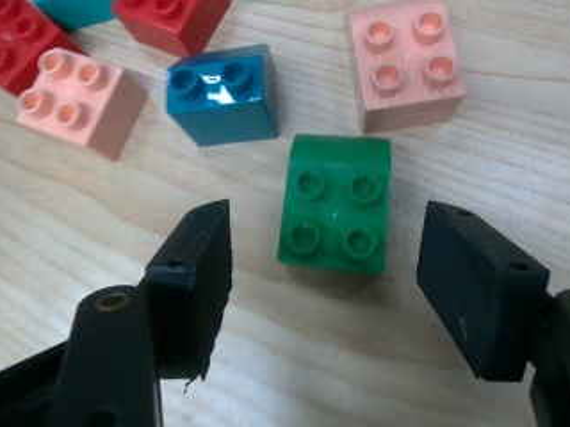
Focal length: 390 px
- From the camera's point of view, is the green brick at (335, 203) or the surface at (84, 180) farther away? Tell me briefly.
- The surface at (84, 180), by depth.
- In this picture, how far from the camera is the dark blue brick at (223, 93) in mm? Tell me briefly.
- Its depth is about 120 millimetres.
- Please determine how far apart the green brick at (335, 203) and the dark blue brick at (223, 93) are. Use mm. Tell me briefly.
- Estimated: 49 millimetres.
- Estimate how far from the lens the surface at (255, 59) is. Use mm. Tell me briefly.
- I'd say 120 millimetres.
- how far away is the surface at (490, 354) from the camera in this shot
Use mm. Tell me briefly.
- Maybe 72 millimetres.
- I'd like the distance from the camera to the surface at (442, 239). Use mm. Tell me briefly.
- Roughly 89 millimetres from the viewpoint.
